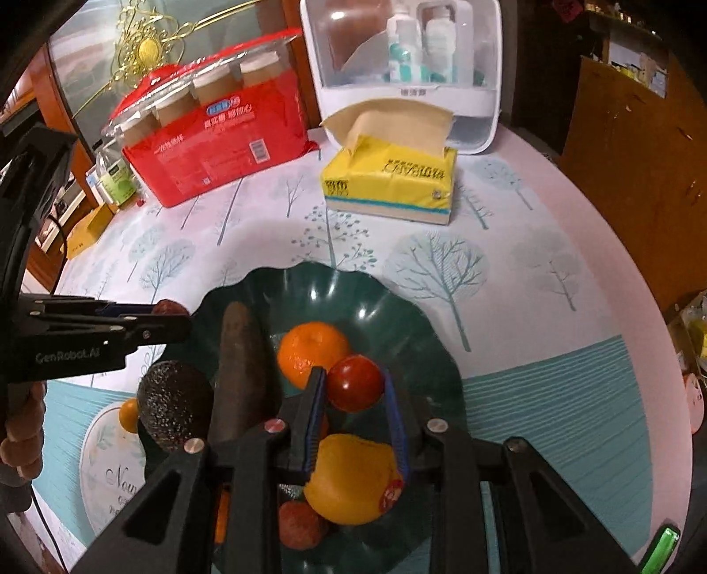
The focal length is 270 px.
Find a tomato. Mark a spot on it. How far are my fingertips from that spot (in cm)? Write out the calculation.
Where the fingertips would meet: at (356, 378), depth ≈ 12.9 cm
Tomato: at (355, 383), depth ≈ 11.0 cm
Ahead = object depth - fingertip depth = 11.0 - 12.9 = -1.9 cm
Right of the fingertips ≈ -0.1 cm
Down from the fingertips ≈ -0.3 cm
Total distance = sqrt(ahead^2 + right^2 + down^2) = sqrt((-1.9)^2 + (-0.1)^2 + (-0.3)^2) = 1.9 cm
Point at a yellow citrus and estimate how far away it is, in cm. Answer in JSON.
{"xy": [351, 479], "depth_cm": 10.5}
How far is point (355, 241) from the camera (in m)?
0.26
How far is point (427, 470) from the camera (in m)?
0.06
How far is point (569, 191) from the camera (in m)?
0.28
